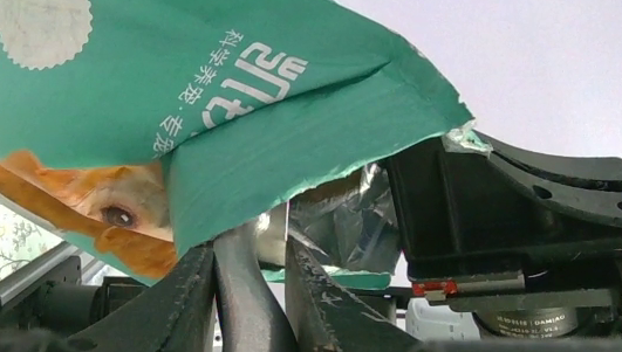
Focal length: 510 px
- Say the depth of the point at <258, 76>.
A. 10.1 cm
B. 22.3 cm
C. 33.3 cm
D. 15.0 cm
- D
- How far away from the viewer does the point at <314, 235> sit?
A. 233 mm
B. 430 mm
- A
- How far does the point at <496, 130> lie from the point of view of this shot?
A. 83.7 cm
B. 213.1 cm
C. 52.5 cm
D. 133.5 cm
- A
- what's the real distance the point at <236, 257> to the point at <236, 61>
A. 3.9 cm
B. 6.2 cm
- B
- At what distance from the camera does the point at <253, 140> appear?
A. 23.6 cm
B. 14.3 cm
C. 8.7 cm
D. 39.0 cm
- B
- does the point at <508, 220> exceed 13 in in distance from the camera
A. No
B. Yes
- A
